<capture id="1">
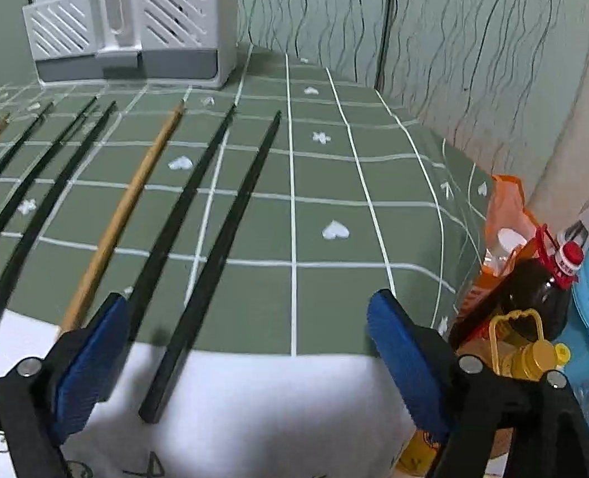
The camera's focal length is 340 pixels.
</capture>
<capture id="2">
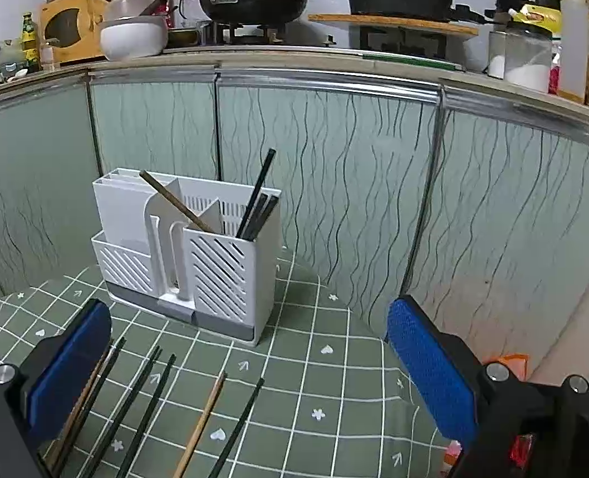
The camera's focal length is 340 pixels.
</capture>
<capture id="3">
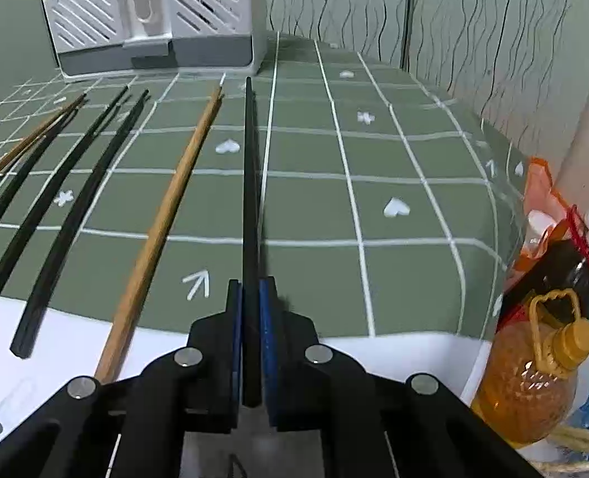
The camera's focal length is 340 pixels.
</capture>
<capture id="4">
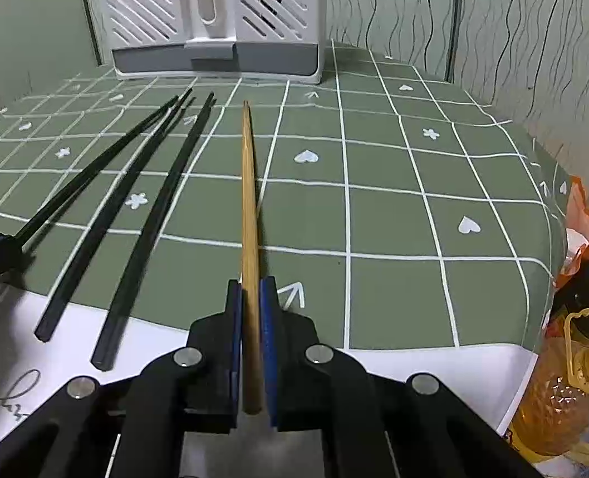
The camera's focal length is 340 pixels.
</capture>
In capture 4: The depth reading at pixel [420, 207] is 18.9 cm.
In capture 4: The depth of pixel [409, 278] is 15.6 cm.
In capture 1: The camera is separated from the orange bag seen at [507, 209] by 57.3 cm.
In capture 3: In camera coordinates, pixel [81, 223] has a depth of 16.0 cm.
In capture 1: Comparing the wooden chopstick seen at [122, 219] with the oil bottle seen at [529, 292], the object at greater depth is the oil bottle.
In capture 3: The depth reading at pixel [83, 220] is 16.2 cm.
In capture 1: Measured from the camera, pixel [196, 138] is 23.7 cm away.
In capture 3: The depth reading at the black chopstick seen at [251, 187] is 17.9 cm.
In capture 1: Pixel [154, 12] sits 24.6 cm from the camera.
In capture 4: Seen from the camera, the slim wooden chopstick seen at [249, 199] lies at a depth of 17.2 cm.
